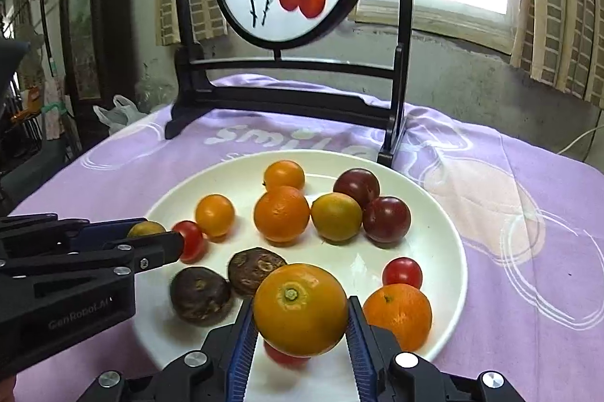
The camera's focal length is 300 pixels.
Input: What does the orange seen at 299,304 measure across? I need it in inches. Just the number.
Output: 1.4
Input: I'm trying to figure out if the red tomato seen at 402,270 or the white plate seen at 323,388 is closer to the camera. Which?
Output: white plate
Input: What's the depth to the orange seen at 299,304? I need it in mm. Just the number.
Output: 102
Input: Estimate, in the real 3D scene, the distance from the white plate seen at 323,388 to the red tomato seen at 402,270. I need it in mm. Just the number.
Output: 91
